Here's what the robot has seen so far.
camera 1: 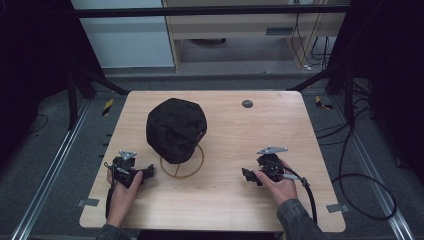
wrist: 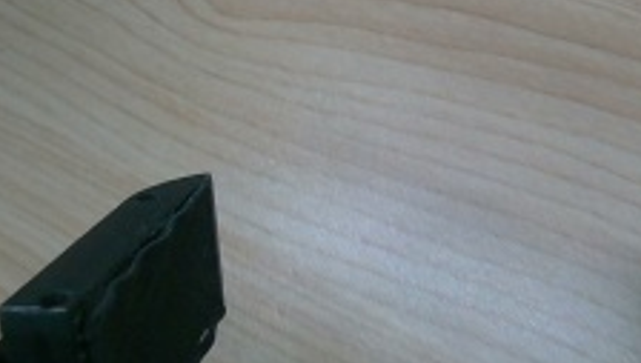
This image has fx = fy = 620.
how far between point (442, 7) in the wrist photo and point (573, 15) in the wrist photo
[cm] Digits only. 3.2
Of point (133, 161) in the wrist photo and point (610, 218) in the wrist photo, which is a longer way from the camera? point (133, 161) in the wrist photo
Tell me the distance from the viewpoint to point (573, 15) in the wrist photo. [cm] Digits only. 14.0
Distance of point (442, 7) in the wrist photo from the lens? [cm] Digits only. 15.1
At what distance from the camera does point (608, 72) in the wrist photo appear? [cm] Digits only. 13.2
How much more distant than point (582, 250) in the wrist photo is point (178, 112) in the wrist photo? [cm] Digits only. 4.1
